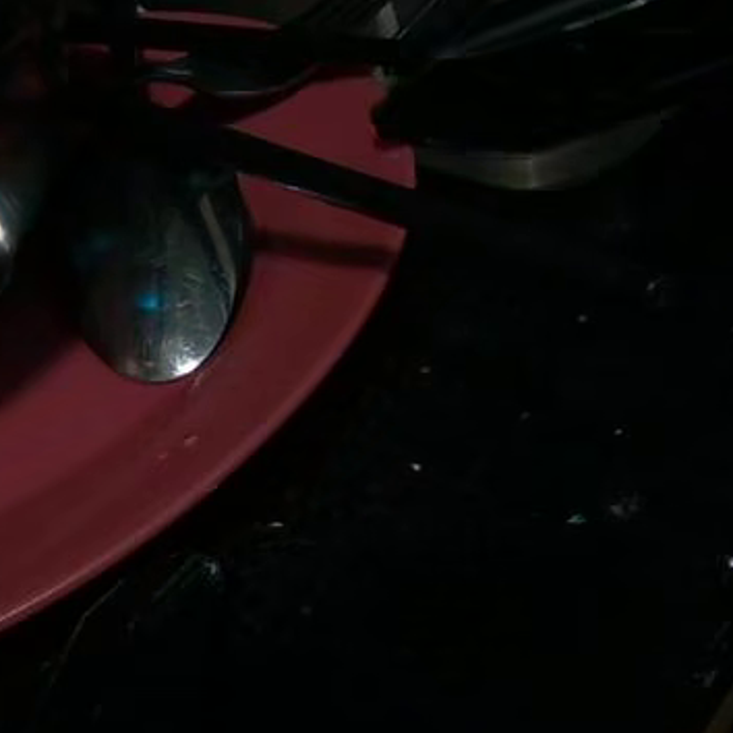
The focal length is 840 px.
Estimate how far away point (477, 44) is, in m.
0.185
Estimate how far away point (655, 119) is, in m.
0.193
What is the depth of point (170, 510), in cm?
12.1
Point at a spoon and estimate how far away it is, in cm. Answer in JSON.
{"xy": [154, 264], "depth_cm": 16.4}
